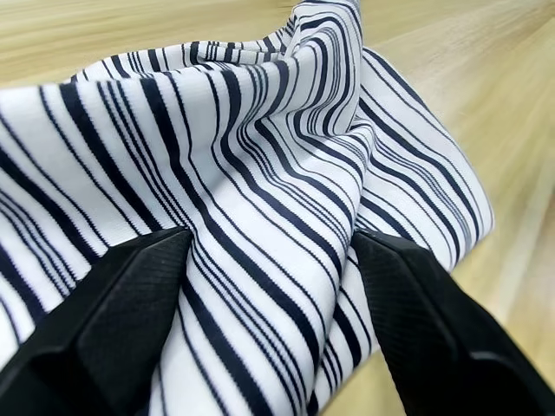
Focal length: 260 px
what is distance of the spot at pixel (79, 135) to the camera 7.9cm.
From this vantage point, how far off is the spot at pixel (20, 213)? 8.3cm.
Tell me by how much the spot at pixel (110, 13) is farther from the camera than the spot at pixel (68, 233). 8.5cm.
Tell me how far into the scene the spot at pixel (330, 35) sits, measured from the camera. 12.4cm.
